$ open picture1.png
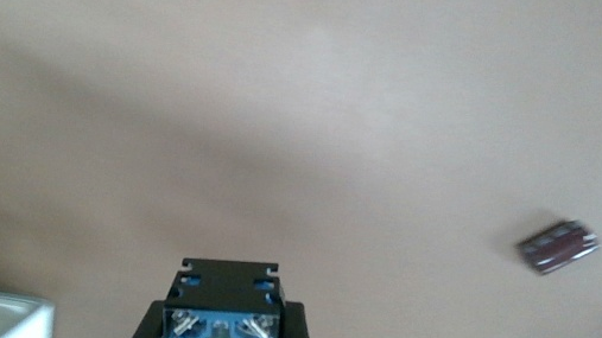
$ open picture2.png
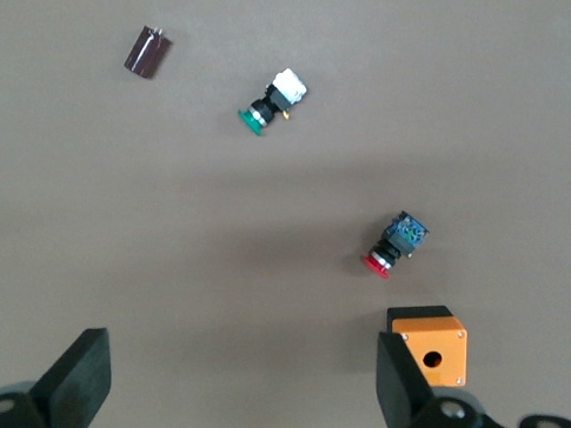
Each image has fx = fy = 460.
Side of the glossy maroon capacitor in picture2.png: left.
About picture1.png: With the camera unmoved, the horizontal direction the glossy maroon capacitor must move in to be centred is left.
